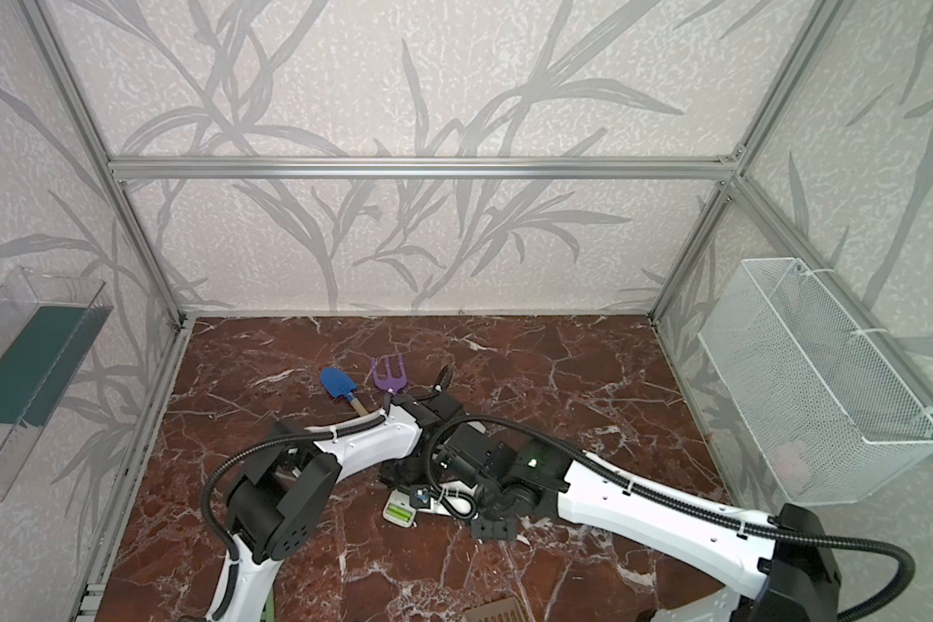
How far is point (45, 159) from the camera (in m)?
0.833
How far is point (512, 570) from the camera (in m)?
0.863
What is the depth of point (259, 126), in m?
0.932
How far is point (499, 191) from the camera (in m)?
1.044
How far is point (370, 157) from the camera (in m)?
0.978
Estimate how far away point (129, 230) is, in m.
1.054
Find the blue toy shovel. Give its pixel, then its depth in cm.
(338, 384), 111.1 cm
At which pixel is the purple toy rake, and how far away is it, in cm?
(389, 382), 111.8 cm
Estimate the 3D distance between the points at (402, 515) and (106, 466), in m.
0.603
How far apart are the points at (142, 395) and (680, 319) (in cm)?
127.3
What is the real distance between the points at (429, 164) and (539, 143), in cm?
21.3
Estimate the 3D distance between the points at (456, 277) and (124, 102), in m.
0.751
